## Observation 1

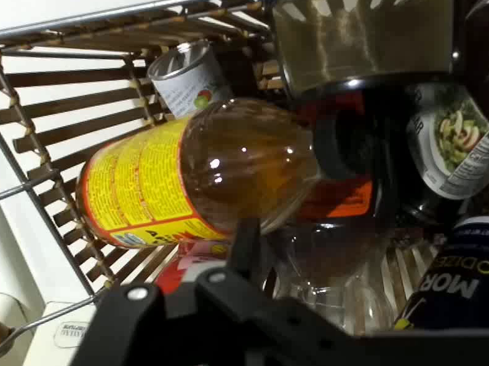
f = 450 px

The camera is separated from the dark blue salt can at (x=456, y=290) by 9.1 inches.
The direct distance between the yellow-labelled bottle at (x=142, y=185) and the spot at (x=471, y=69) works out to 6.5 inches.
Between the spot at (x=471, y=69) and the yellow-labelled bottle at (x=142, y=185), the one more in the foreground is the spot at (x=471, y=69).
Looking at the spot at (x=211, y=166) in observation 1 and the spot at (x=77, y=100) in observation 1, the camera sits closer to the spot at (x=211, y=166) in observation 1.
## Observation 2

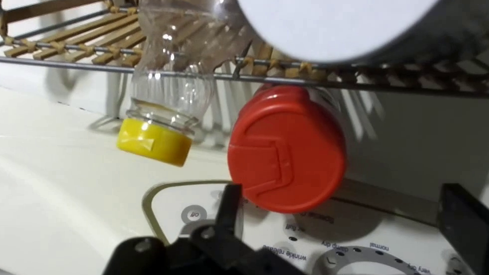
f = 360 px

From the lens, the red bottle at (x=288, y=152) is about 7.5 inches away.
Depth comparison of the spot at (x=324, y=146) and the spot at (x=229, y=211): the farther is the spot at (x=324, y=146).
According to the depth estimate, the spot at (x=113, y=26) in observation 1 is 9.1 inches from the camera.
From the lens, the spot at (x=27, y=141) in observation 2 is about 11.9 inches away.
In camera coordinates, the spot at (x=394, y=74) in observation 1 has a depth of 6.6 inches.
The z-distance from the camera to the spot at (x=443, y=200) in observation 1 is 9.9 inches.
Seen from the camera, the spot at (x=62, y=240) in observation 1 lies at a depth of 11.7 inches.
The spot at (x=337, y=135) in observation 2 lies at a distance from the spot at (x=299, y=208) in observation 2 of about 1.8 inches.
